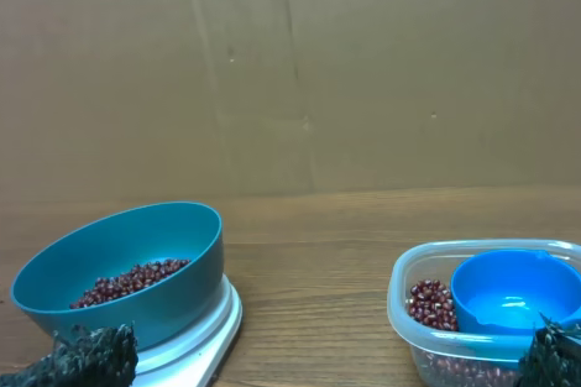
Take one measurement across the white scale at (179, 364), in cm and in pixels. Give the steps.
Physical span ≈ 5.0 cm
Edges: (162, 342), (214, 376)
Span in the image = √((214 − 162)² + (376 − 342)²) = 62 px
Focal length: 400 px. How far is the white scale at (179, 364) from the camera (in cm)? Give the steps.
Distance = focal length × physical span ÷ span in the image = 400 × 5.0 ÷ 62 = 32.3 cm
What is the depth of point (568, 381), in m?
0.080
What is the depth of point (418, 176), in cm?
62.0
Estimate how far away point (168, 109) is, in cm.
65.2
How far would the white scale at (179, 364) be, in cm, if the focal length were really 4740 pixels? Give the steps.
Distance = focal length × physical span ÷ span in the image = 4740 × 5.0 ÷ 62 = 382.3 cm
